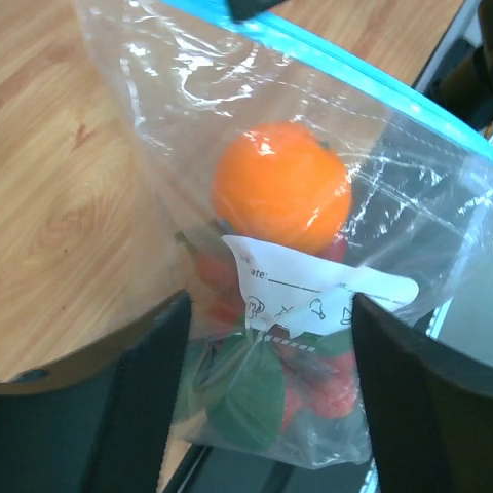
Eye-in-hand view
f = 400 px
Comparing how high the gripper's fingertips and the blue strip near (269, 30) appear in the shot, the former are lower.
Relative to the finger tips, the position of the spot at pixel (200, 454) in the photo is lower.
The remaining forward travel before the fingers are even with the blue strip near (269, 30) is 100 mm.
